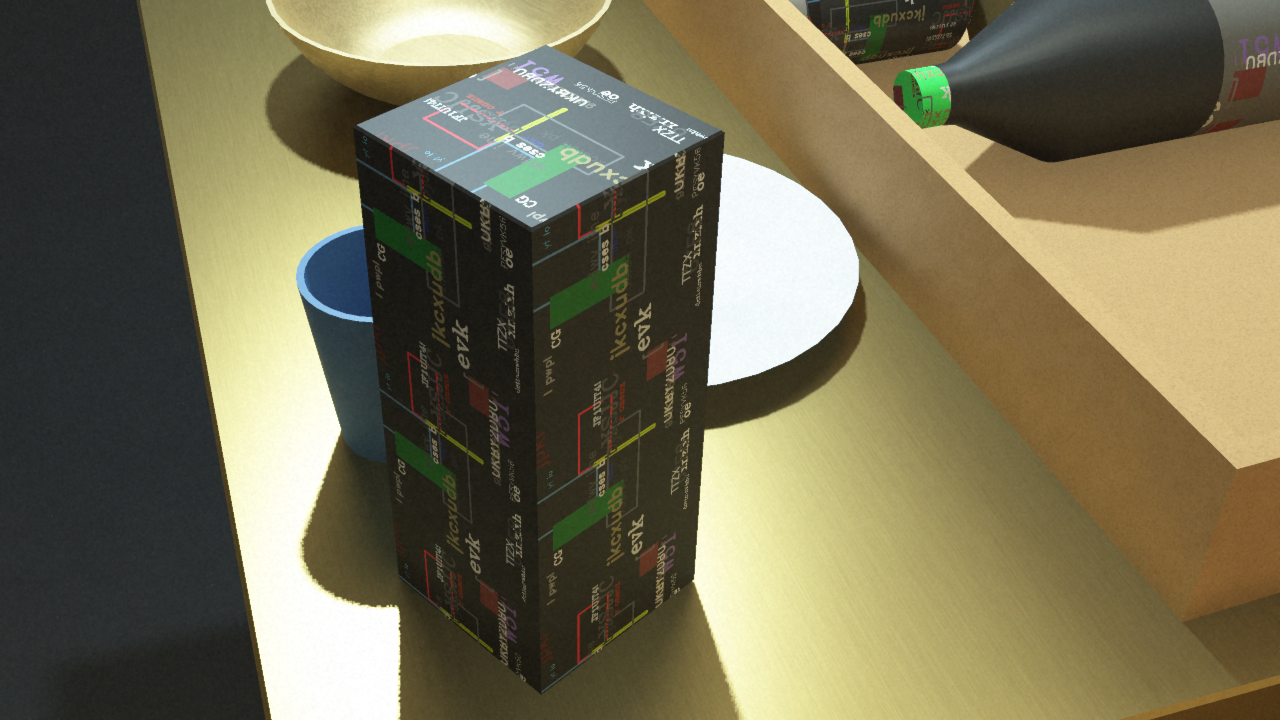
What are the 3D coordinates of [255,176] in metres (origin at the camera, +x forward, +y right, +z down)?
(0.784, -0.196, -0.094)

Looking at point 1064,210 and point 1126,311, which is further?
point 1064,210

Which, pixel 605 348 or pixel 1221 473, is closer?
pixel 605 348

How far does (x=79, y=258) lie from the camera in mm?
2234

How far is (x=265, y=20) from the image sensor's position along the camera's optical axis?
36.36 inches

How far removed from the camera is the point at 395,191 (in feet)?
1.469

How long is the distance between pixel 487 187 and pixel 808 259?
318 mm

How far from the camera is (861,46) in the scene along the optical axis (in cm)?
85.4

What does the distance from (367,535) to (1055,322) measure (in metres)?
0.278

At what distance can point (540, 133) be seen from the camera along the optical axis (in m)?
0.447

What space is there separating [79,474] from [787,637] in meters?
1.517

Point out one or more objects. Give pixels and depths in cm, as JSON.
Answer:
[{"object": "box", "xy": [542, 349], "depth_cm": 43.5}]

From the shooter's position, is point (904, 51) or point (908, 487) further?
point (904, 51)

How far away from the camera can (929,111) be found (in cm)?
75.6

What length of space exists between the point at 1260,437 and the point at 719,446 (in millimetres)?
207

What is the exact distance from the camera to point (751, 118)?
0.836 meters

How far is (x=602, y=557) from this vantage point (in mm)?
512

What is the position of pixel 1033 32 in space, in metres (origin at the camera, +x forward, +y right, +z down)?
(0.757, 0.194, -0.162)
